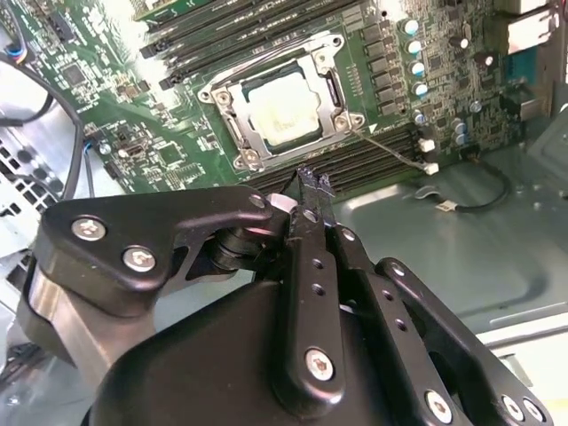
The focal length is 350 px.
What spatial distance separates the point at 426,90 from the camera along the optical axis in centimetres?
23.4

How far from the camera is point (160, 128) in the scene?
0.831 ft

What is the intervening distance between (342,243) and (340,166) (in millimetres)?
158

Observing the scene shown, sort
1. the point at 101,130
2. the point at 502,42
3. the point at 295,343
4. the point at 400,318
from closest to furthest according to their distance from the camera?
1. the point at 295,343
2. the point at 400,318
3. the point at 502,42
4. the point at 101,130

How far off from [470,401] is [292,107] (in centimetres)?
19.9

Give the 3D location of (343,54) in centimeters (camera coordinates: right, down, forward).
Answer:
(3.9, -10.2, 22.8)

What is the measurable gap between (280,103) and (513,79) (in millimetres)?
159

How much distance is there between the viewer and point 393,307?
88 millimetres

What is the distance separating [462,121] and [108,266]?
262 millimetres

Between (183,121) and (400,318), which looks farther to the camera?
(183,121)

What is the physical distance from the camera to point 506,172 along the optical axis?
243 mm

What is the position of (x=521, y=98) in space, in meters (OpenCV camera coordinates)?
(0.158, -0.074, 0.230)

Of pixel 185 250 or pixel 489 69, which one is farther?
pixel 489 69

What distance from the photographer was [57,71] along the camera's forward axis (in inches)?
9.02

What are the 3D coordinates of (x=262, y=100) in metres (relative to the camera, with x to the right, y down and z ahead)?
(-0.013, -0.074, 0.236)

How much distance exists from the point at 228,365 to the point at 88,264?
0.031 metres

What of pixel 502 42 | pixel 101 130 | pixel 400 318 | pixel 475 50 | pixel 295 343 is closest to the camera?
pixel 295 343

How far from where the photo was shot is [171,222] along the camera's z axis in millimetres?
84

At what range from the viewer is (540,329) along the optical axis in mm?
157

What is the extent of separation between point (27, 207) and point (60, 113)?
0.298 feet

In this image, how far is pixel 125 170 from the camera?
0.272 metres

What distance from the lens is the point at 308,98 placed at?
237 millimetres
